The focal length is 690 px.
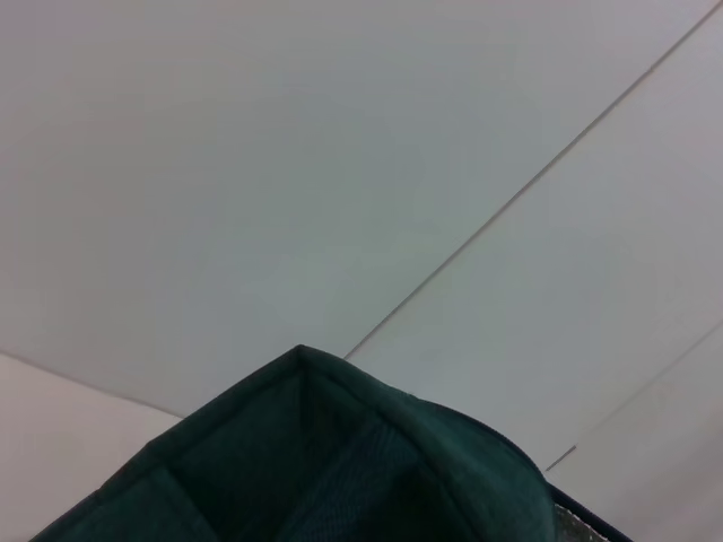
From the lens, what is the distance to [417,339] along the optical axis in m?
0.53

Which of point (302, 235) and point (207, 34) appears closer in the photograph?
point (207, 34)

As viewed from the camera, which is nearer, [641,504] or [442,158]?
[442,158]

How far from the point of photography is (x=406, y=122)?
40.3 cm

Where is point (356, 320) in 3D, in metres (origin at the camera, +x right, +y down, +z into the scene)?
(0.001, 0.033, 0.487)

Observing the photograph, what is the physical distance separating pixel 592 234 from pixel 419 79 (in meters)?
0.22

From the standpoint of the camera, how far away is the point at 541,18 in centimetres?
39.8

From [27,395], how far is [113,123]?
0.536 ft

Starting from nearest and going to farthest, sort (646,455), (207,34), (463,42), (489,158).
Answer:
(207,34), (463,42), (489,158), (646,455)

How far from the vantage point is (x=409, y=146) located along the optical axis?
1.358 feet

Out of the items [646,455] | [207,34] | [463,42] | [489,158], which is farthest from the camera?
[646,455]

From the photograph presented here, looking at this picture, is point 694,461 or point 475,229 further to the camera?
point 694,461

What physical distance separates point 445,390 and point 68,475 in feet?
1.03

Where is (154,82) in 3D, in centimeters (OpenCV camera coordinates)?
(-9.7, -9.3, 33.5)

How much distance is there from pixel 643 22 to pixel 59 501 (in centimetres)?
42.9

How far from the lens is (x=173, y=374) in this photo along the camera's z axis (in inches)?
17.88

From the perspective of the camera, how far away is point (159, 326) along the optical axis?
42.6 cm

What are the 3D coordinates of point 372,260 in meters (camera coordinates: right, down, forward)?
(0.012, -0.009, 0.458)

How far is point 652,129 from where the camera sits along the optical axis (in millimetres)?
487

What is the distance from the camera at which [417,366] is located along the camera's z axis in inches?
21.54

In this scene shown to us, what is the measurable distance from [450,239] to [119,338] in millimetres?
224

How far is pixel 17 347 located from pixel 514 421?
44.3cm

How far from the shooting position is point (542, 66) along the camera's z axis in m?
0.42
